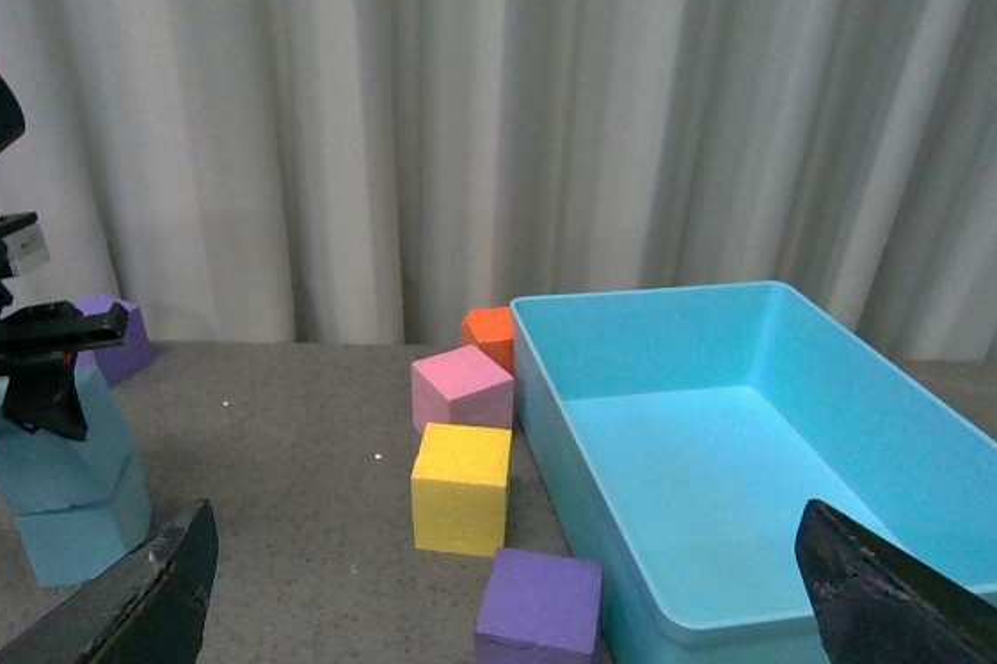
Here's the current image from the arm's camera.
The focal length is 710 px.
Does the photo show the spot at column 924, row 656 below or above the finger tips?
below
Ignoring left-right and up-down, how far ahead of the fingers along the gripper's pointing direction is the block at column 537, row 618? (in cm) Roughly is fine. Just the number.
16
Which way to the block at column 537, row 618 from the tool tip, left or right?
right
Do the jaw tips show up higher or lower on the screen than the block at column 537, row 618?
higher
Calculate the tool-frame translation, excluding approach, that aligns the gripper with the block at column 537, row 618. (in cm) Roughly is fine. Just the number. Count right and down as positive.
[4, 22]
